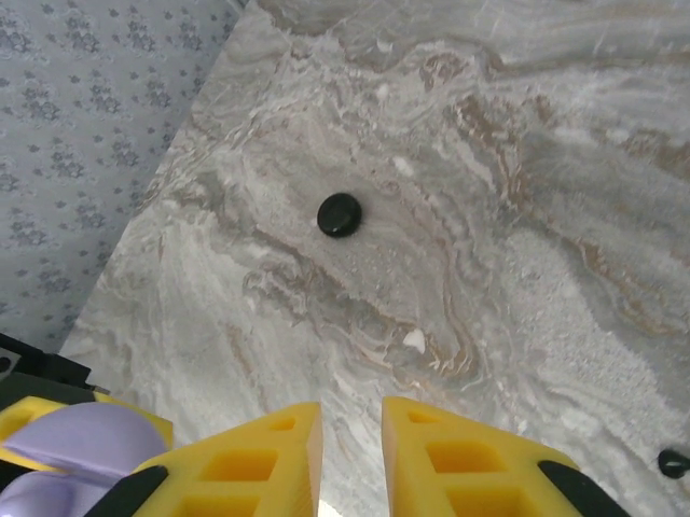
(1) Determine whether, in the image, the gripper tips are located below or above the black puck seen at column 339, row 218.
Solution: below
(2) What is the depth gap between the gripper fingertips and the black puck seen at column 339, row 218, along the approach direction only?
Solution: 0.335 m
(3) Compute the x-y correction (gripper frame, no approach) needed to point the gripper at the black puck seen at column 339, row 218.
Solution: left: 0.007 m and down: 0.073 m
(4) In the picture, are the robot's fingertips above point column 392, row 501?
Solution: yes
